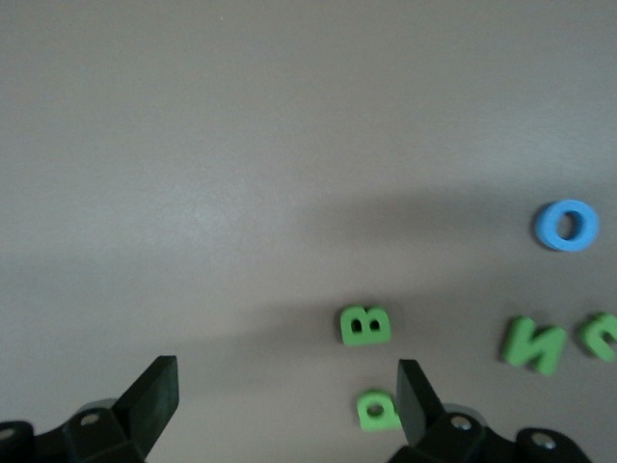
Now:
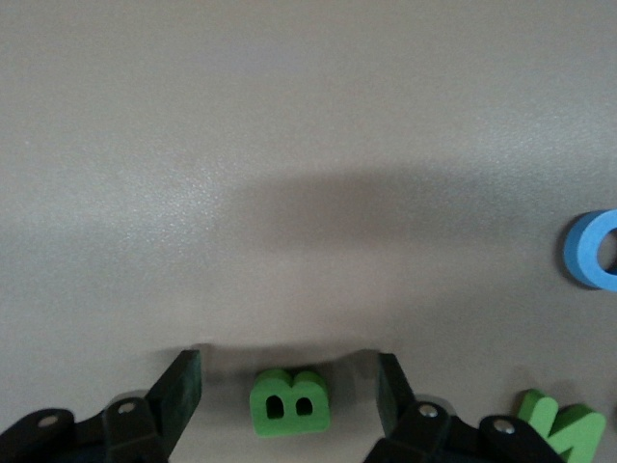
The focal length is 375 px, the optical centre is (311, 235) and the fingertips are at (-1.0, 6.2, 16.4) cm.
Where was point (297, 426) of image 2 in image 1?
[370, 339]
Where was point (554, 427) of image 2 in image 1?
[533, 338]
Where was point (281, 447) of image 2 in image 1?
[358, 354]
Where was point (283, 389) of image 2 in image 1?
[361, 314]
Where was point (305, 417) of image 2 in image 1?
[375, 333]
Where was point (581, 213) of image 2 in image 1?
[546, 202]
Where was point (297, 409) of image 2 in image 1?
[370, 328]
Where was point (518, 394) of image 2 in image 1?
[509, 318]
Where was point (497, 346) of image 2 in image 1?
[495, 288]
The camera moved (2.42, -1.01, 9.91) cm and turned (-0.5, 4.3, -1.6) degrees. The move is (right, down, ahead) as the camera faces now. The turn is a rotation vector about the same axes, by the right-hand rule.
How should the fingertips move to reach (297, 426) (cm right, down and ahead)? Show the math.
Same point in image 1: (370, 339)
Lens distortion: small
With the camera's turn undone = (370, 339) rotated by (0.5, -4.3, 1.6) degrees = (339, 336)
Shift in y = 336 − 426 = -90 px
Pixels from centre = 336 − 235 = 101 px
Depth = (focal length × move down − pixels from centre × move ahead) ÷ shift = (375 × (-1.01) − 101 × 9.91) ÷ (-90) = (-378.75 − 1000.91) ÷ (-90) = -1379.66 ÷ (-90) = 15.3 cm
Right of the camera = (x − centre x) × depth ÷ focal length = (297 − 311) × 15.3 ÷ 375 = -0.6 cm
Down from the camera = (y − centre y) × depth ÷ focal length = (426 − 235) × 15.3 ÷ 375 = 7.8 cm
Offset = (right, down, depth) − fingertips = (-0.6, 7.8, 15.3) − (-1.0, 6.2, 16.4) = (0.4, 1.6, -1.1) cm
Between the fingers? maybe
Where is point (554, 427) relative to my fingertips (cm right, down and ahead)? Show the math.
Same point in image 1: (533, 338)
Lens distortion: small
With the camera's turn undone = (533, 338) rotated by (0.5, -4.3, 1.6) degrees = (493, 336)
Shift in y = 336 − 427 = -91 px
Pixels from centre = 336 − 235 = 101 px
Depth = (focal length × move down − pixels from centre × move ahead) ÷ shift = (375 × (-1.01) − 101 × 9.91) ÷ (-91) = (-378.75 − 1000.91) ÷ (-91) = -1379.66 ÷ (-91) = 15.2 cm
Right of the camera ≈ 10.0 cm
Down from the camera ≈ 7.9 cm
Offset = (right, down, depth) − fingertips = (10.0, 7.9, 15.2) − (-1.0, 6.2, 16.4) = (11.0, 1.7, -1.2) cm
Between the fingers? no
